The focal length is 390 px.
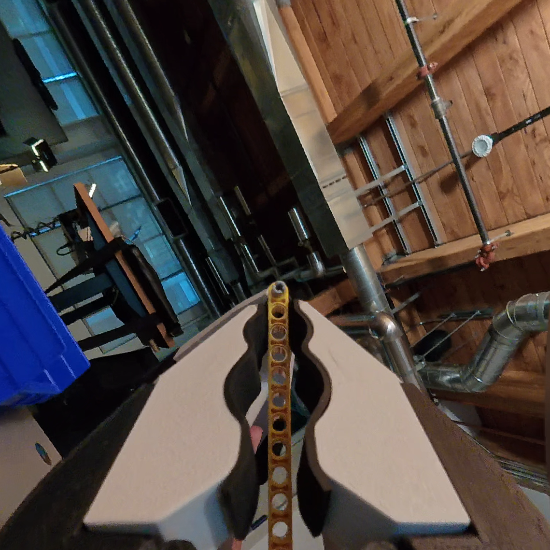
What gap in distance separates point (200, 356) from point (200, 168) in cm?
527.1

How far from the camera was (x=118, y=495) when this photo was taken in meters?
0.06

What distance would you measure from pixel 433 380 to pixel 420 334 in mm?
972

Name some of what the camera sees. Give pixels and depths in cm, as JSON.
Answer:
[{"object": "long yellow strip", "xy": [279, 433], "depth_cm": 12.6}]

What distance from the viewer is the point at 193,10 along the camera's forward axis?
14.400 feet

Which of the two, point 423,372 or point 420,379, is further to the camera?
point 423,372

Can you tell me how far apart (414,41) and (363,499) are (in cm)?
258.3

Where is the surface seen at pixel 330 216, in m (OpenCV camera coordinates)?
(0.417, -0.380, 2.947)

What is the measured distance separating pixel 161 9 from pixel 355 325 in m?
4.14

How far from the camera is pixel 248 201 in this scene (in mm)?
5000

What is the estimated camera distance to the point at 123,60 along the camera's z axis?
557.0cm

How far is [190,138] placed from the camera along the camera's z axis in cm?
509.7

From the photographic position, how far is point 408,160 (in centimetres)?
321.5

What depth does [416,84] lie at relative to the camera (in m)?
2.85

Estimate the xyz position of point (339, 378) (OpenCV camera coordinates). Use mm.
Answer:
(17, 27, 93)

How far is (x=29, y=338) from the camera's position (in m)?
0.36
